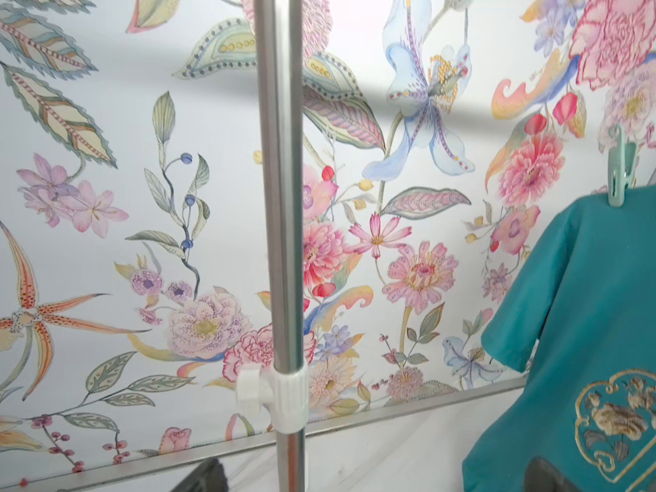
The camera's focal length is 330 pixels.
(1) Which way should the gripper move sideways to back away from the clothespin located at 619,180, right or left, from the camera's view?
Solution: Left.
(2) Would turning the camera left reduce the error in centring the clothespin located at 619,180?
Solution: No.
